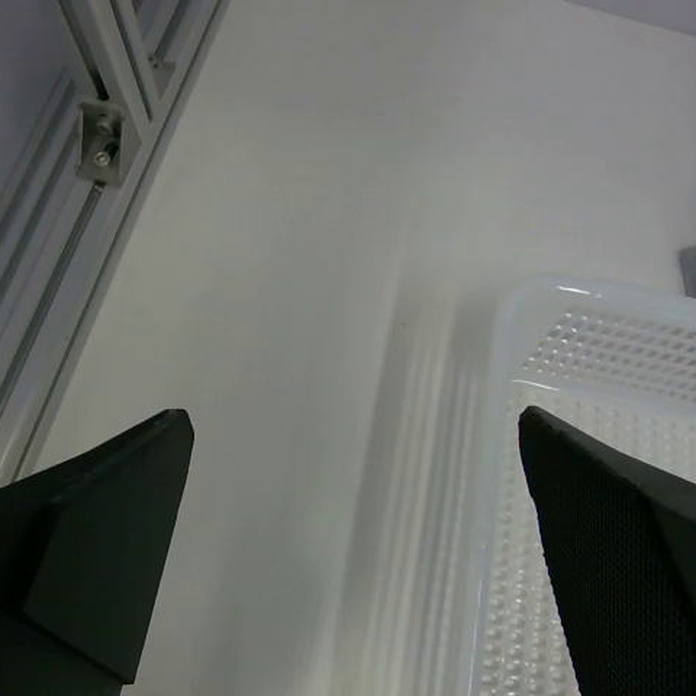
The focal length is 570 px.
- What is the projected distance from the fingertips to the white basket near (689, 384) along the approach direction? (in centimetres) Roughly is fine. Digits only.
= 17
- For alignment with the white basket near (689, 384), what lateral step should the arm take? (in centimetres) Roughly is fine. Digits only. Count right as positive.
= 25
